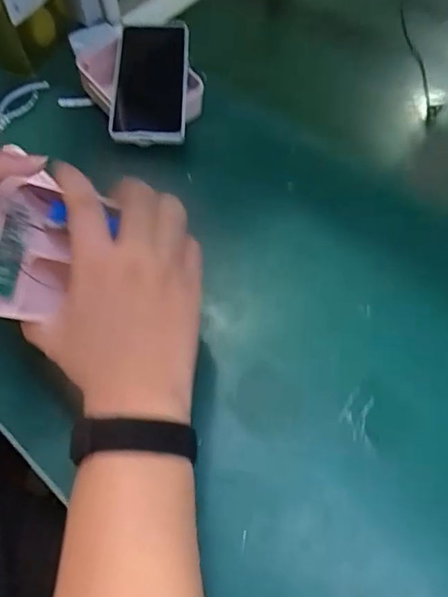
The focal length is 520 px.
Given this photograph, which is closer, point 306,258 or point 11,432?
point 11,432

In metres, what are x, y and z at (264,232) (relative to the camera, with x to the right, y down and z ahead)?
(0.042, -0.070, 0.549)

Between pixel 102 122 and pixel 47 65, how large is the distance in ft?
0.456

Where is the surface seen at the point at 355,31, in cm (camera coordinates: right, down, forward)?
(20.3, -41.2, 78.2)

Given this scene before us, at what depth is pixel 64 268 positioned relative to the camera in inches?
14.66

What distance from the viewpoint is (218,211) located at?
0.581 metres

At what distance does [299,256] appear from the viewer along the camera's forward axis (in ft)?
1.727

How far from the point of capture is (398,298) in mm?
484

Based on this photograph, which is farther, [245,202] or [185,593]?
[245,202]

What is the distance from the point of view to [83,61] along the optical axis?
0.568m

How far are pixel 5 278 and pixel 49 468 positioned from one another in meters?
0.162

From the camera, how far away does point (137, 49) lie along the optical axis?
688 millimetres

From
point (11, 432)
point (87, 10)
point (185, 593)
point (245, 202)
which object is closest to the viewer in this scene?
point (185, 593)

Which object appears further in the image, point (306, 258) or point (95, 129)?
point (95, 129)

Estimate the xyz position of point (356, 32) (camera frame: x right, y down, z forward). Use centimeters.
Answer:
(20.4, -41.0, 78.0)

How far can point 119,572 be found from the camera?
30.7cm

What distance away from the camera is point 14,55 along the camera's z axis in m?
0.606

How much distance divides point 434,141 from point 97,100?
0.408 m

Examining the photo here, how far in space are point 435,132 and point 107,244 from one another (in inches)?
18.91

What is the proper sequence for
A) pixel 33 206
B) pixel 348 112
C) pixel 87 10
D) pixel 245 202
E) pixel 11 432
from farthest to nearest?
pixel 348 112
pixel 87 10
pixel 245 202
pixel 11 432
pixel 33 206

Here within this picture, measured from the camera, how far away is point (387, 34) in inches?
29.29

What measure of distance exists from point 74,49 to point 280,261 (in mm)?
391

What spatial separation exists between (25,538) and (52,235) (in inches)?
13.42
